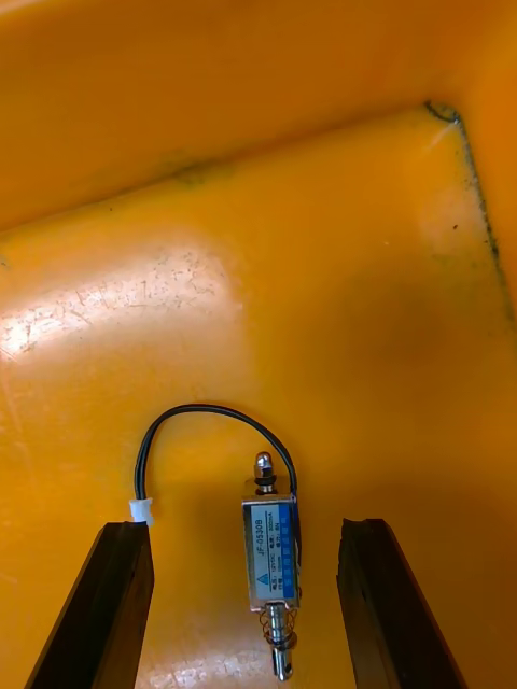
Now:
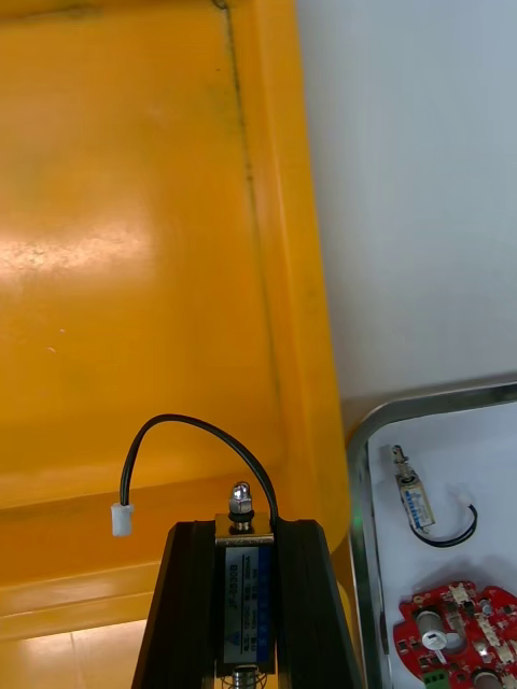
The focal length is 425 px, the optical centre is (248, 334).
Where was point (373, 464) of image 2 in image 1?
out of view
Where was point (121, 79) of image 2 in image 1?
[279, 270]
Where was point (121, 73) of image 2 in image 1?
[278, 261]
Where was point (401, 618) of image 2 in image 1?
out of view
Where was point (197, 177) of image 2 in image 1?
[437, 424]
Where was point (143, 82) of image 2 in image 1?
[320, 269]
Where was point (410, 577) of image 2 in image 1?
out of view
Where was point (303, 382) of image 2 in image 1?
out of view
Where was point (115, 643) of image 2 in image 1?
out of view
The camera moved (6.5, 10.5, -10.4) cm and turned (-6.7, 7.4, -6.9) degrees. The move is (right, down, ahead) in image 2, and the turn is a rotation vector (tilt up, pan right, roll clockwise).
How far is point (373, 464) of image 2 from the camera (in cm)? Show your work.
Same point in image 1: out of view, so can't triangulate
Depth ≈ 26.7 cm
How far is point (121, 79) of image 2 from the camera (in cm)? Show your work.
Same point in image 1: (279, 270)
Lens distortion: small
Corrected for the turn = (279, 270) rotated by (6.7, -7.4, 6.9) degrees = (235, 219)
Disparity in y = 219 − 79 = 140 px
Pixels from centre = 219 − 334 = -115 px
Depth = (focal length × move down − pixels from centre × move ahead) / disparity = (425 × 10.5 − (-115) × (-10.4)) / 140 = (4462.5 − 1196) / 140 = 3266.5 / 140 = 23.3 cm
